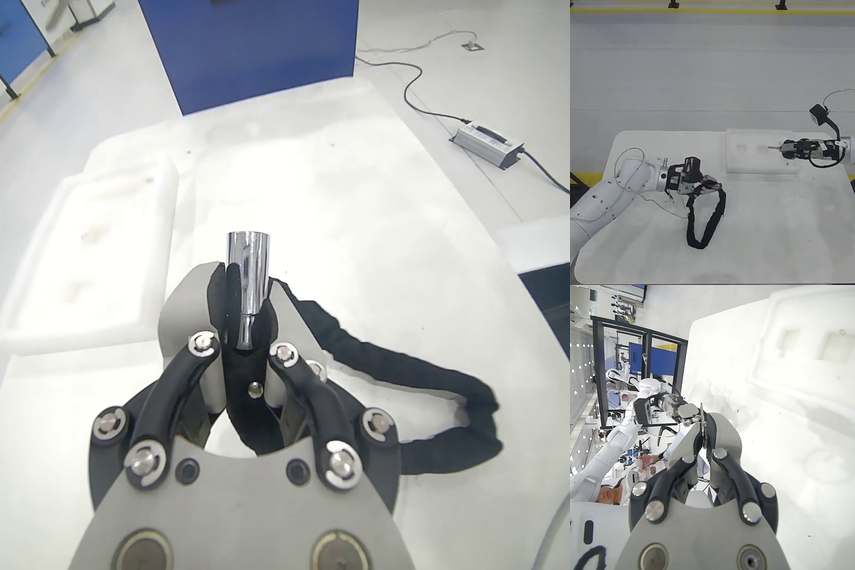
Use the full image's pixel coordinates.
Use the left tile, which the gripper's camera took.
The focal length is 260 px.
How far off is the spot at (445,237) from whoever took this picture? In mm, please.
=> 315 mm or so.
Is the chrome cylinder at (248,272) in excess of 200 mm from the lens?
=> Nope.
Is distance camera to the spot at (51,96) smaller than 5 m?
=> Yep.
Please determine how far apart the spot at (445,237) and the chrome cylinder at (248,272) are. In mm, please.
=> Approximately 290 mm.
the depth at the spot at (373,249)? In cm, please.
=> 31.4 cm from the camera.
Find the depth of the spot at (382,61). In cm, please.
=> Roughly 186.2 cm from the viewpoint.
